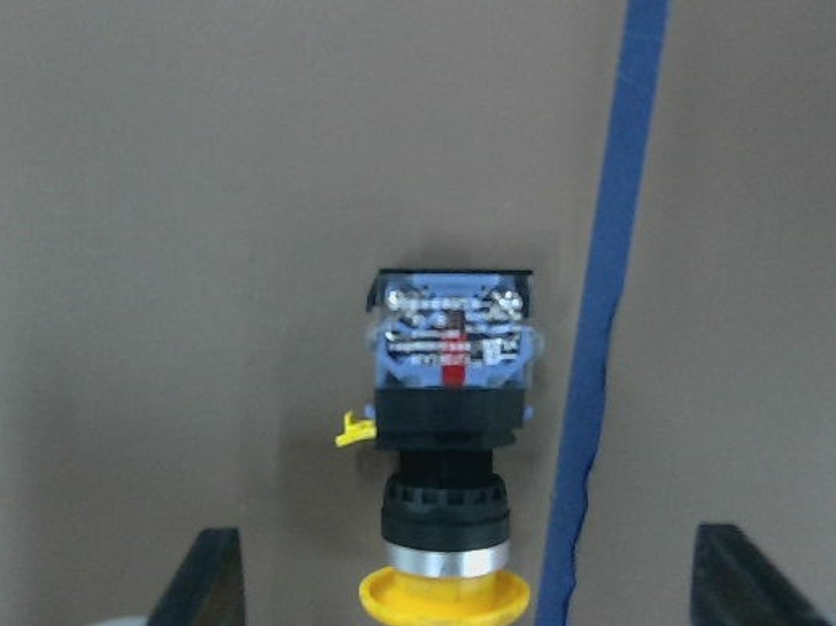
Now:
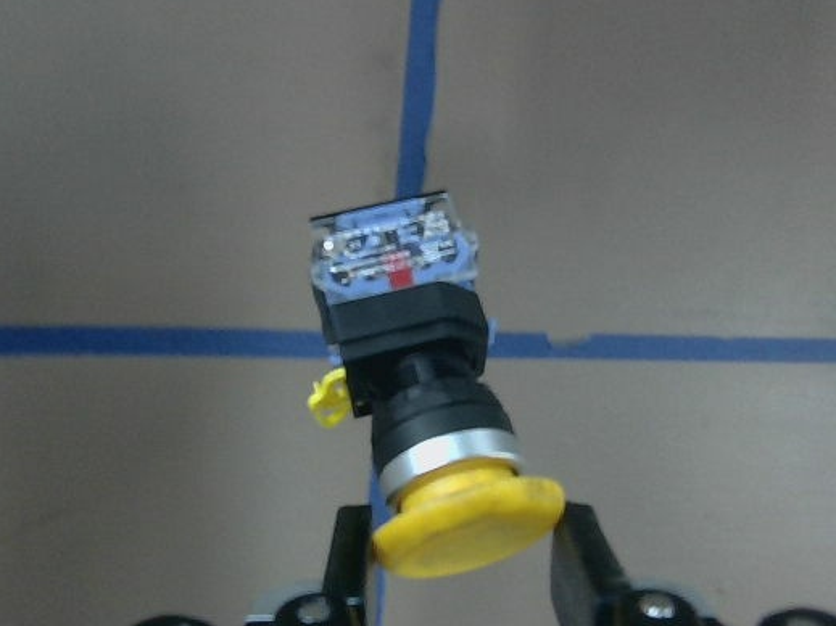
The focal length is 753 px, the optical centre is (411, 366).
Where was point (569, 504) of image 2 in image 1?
on the gripper
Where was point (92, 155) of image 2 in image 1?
[193, 493]
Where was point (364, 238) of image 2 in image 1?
moved
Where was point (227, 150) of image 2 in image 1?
[348, 491]
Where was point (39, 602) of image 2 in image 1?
out of view
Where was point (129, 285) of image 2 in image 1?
out of view
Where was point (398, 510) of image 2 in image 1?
moved
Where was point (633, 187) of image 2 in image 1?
out of view
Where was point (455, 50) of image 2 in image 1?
[632, 381]
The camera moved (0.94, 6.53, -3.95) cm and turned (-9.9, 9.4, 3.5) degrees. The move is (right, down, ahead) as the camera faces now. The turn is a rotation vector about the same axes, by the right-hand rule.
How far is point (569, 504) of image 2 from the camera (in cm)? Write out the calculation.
Same point in image 1: it moves with the camera, so can't triangulate
Depth ~ 15.1 cm
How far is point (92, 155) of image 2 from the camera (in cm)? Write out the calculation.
Same point in image 1: (193, 493)
Lens distortion: small
Without the rotation = (193, 493) rotated by (9.9, -9.4, -3.5) degrees = (61, 383)
Parallax in y = 383 - 155 = 228 px
Pixels from centre = 383 - 366 = 17 px
Depth = (focal length * move down - pixels from centre * move ahead) / parallax = (753 * 6.53 - 17 * (-3.95)) / 228 = (4917.09 - (-67.15)) / 228 = 4984.24 / 228 = 21.9 cm
